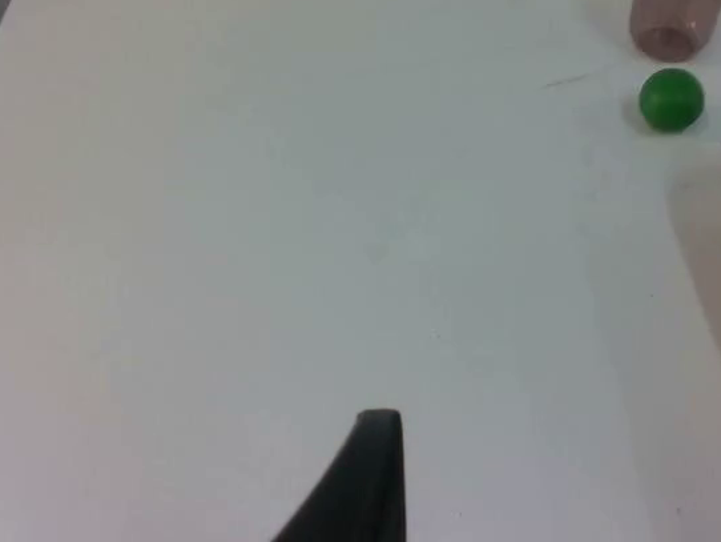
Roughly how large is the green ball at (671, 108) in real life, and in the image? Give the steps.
Actual size ≈ 4.5 cm
Edge pixels: (671, 68), (671, 131)
Apparent size = 131 − 68 = 63 px
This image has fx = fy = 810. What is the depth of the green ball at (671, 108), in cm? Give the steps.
Depth = focal length × actual size / apparent size = 810 × 4.5 / 63 = 57.9 cm
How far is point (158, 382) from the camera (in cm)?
46.3
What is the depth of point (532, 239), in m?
0.534
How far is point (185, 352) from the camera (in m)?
0.477
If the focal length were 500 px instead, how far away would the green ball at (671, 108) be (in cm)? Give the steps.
Depth = focal length × actual size / apparent size = 500 × 4.5 / 63 = 35.7 cm
